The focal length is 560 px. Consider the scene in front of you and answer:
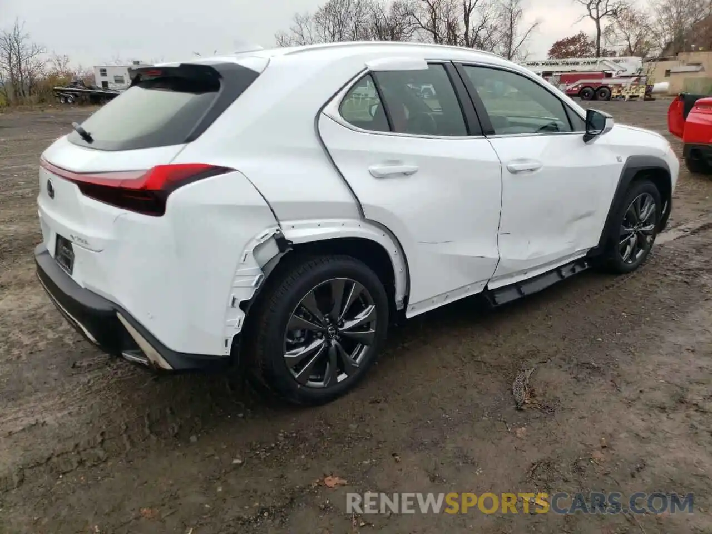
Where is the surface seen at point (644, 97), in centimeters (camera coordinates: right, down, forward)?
(1794, -1057, 3481)

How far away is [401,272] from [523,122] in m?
1.45

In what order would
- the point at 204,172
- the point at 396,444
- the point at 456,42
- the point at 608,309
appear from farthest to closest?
the point at 456,42
the point at 608,309
the point at 396,444
the point at 204,172

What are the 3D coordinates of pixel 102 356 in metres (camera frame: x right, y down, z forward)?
(-1.60, 0.56, 3.53)

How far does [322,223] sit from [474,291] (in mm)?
1359

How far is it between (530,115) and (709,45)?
261 feet

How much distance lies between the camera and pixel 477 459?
2609 mm

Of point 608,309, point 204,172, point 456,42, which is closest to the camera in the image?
point 204,172

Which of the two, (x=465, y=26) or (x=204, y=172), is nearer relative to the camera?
(x=204, y=172)

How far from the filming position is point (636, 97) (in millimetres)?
34719

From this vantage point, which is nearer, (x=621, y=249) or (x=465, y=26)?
(x=621, y=249)

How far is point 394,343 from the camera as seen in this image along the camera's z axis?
12.2 feet

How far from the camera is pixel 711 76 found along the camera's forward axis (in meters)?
50.0

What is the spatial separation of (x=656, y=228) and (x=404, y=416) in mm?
3294

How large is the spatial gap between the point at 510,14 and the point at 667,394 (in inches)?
2201

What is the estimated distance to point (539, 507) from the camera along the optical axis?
2326 millimetres

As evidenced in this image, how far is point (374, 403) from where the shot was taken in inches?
120

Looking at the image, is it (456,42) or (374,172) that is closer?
(374,172)

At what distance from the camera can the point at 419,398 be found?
10.2 ft

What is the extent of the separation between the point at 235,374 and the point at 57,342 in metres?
1.31

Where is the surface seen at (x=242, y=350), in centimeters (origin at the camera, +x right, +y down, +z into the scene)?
(-54, 40, 268)

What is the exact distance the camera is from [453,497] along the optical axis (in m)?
2.39

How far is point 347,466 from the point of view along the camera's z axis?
2.57 meters
